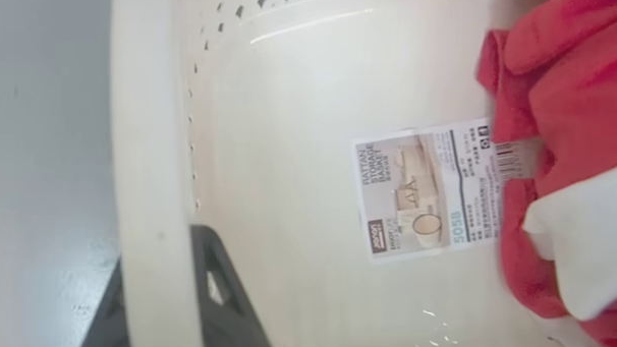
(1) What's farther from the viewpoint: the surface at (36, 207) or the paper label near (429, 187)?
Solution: the paper label near (429, 187)
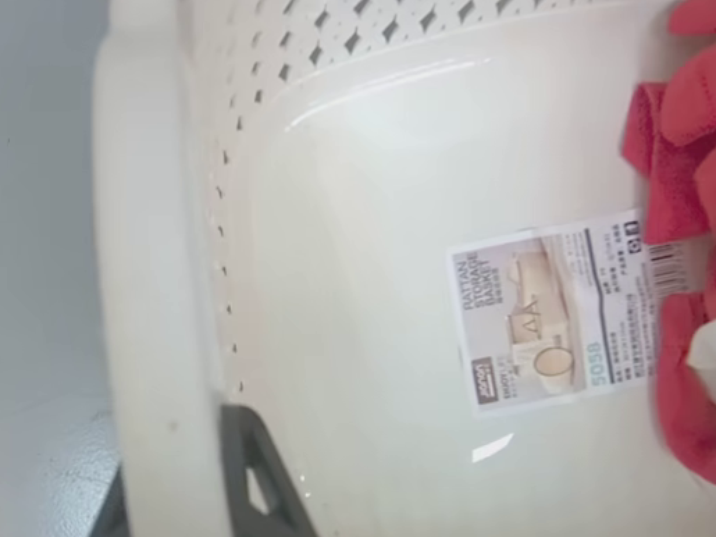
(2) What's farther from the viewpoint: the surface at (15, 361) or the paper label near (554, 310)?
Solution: the paper label near (554, 310)
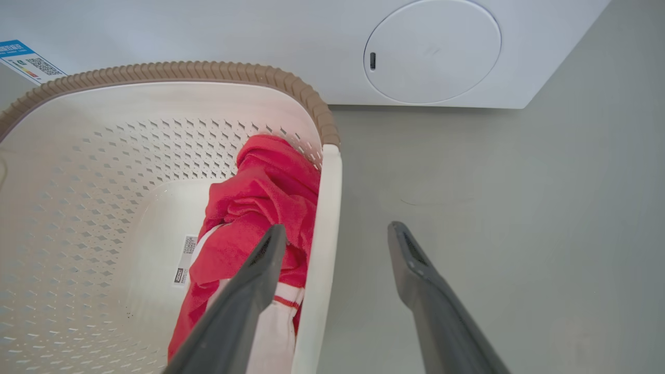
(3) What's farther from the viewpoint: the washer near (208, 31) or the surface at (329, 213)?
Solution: the washer near (208, 31)
